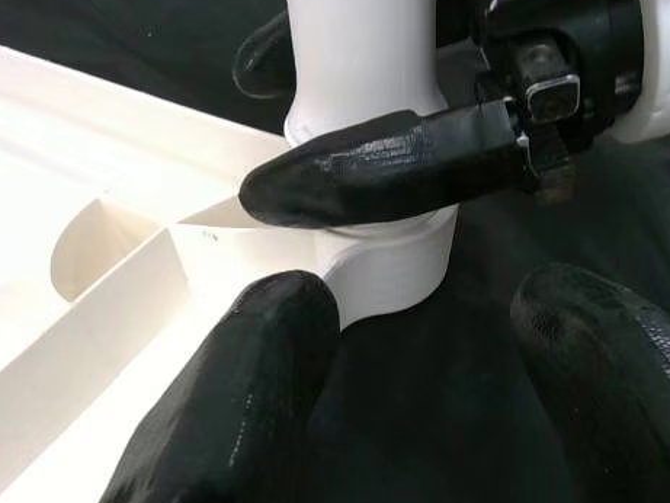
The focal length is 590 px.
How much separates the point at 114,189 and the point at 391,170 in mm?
122

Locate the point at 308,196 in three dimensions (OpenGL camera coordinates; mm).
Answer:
(-6, 13, -142)

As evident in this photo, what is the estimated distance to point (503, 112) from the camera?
0.129 meters

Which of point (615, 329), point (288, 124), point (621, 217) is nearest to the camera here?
point (615, 329)

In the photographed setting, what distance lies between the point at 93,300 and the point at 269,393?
0.356 ft

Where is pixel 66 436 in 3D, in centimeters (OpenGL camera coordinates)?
(-7.0, -4.9, -16.0)

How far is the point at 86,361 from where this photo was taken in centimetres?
16.3

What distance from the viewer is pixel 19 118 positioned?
0.236m

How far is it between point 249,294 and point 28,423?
10.3cm

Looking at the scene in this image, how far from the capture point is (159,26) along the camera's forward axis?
391mm

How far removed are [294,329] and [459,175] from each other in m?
0.069

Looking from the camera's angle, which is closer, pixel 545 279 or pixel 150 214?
pixel 545 279

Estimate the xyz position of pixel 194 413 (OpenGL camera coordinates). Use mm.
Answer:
(-15, -17, -62)

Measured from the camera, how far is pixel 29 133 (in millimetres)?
233

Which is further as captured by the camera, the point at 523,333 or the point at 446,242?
the point at 446,242

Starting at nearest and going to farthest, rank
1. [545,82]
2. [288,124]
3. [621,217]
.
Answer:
[545,82], [288,124], [621,217]

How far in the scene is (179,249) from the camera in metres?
0.180

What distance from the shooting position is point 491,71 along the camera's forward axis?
5.48 inches

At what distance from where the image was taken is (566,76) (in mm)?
118

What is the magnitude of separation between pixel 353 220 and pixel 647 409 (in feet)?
0.297

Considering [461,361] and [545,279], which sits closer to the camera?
[545,279]

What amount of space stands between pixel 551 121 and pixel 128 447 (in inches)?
4.14

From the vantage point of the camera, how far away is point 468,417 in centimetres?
18.3
